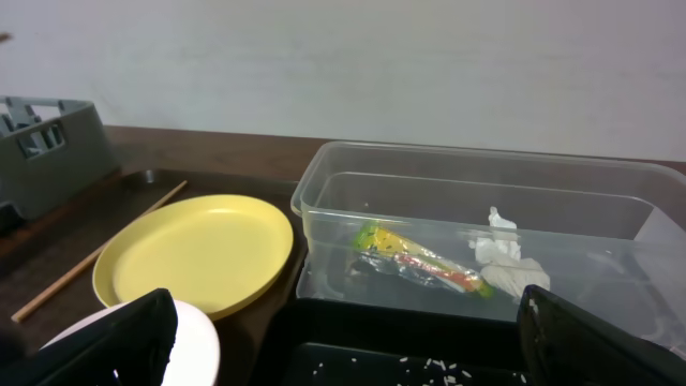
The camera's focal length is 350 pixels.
Which has the larger distance to the camera, the yellow plate at (198, 252) or point (388, 68)?
Answer:
point (388, 68)
What's the camera's distance to point (463, 59)? Round it. Say it as you would aloud.
Answer:
twenty-one inches
Less than 6 inches from the camera: is that where the wrapper at (418, 257) is?
Answer:
nope
